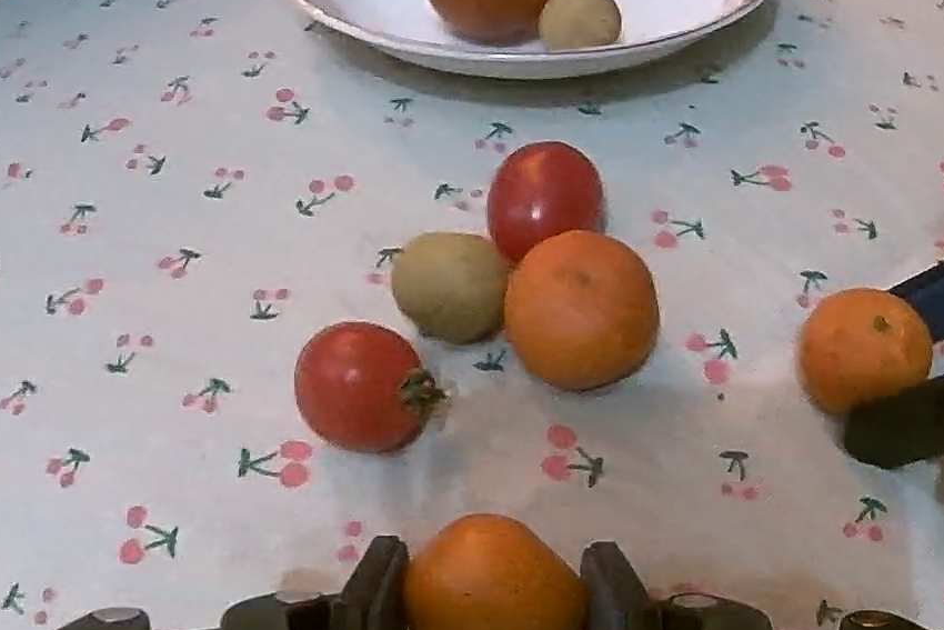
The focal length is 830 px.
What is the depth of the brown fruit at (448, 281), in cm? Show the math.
Physical span ≈ 2.6 cm
Edges: (440, 341), (456, 232)
Span in the image = √((456 − 440)² + (341 − 232)²) = 110 px
Distance from the camera = focal length × physical span ÷ span in the image = 830 × 2.6 ÷ 110 = 19.6 cm
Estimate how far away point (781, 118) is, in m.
0.247
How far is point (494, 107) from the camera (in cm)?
25.0
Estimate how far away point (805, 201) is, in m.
0.225
